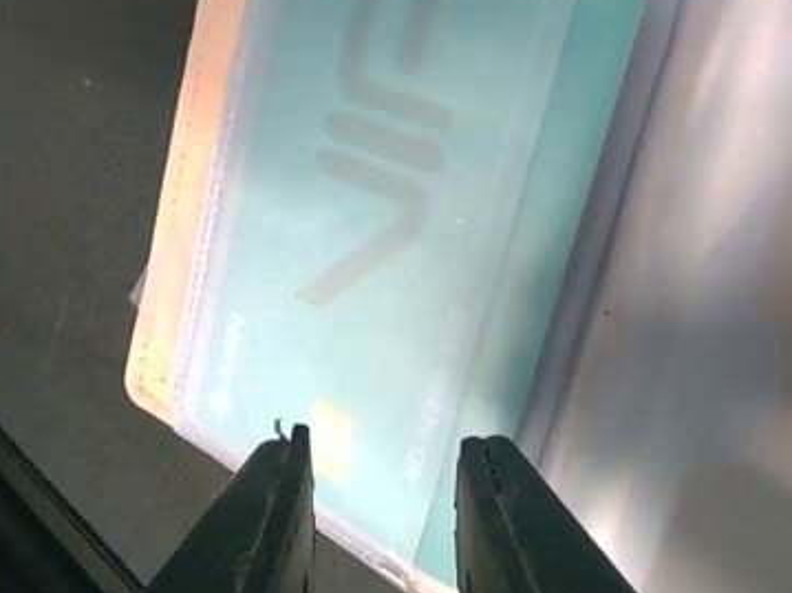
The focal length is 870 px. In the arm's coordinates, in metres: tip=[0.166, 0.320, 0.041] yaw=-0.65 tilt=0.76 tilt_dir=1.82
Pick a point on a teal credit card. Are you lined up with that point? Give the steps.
Teal credit card: at (435, 49)
Where the gripper would land if it went straight down: (501, 427)
Error right in the picture ≈ -0.009 m
Error up in the picture ≈ 0.052 m
Picture right, in the arm's axes = (cos(yaw), sin(yaw)) = (cos(-0.65), sin(-0.65)) = (0.796, -0.605)
Picture up, in the arm's axes = (-sin(yaw), cos(yaw)) = (0.605, 0.796)
Move = error right × picture right + error up × picture up = -0.009 × (0.796, -0.605) + 0.052 × (0.605, 0.796) = (0.024, 0.047) m
New position = tip + move = (0.166, 0.320) + (0.024, 0.047) = (0.190, 0.367) m
Length of the move = √(0.024² + 0.047²) = 0.053 m
Lined up (within 0.02 m)? 0.053 ≥ 0.02, so no
